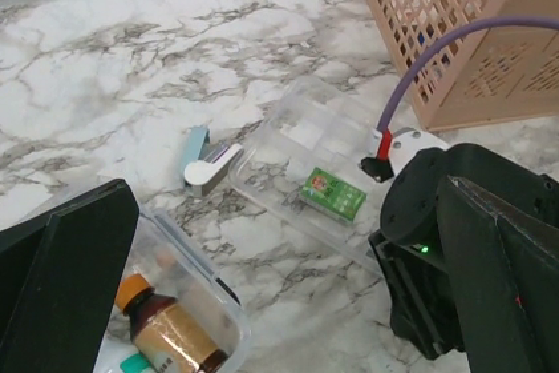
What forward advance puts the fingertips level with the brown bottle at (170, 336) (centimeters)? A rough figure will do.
About 4 centimeters along the axis.

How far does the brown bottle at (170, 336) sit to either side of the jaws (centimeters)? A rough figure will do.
Looks like 9 centimeters to the left.

